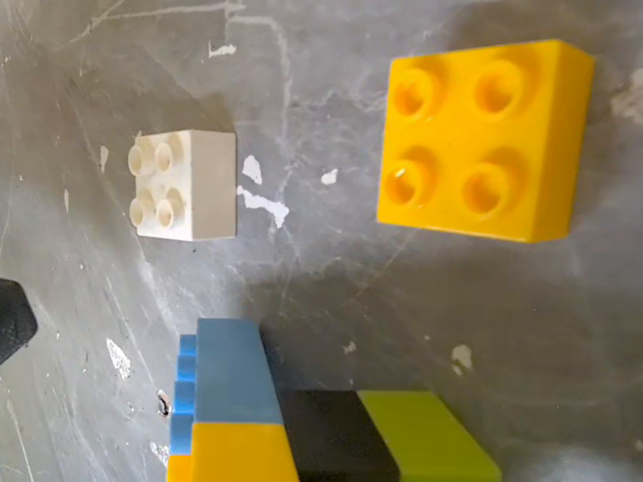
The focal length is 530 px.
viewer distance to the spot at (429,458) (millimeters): 110
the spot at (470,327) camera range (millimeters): 129
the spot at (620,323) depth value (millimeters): 112
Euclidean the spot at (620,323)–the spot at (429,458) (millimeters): 43
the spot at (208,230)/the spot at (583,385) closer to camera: spot at (583,385)
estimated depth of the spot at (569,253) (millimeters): 117
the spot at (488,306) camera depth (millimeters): 127
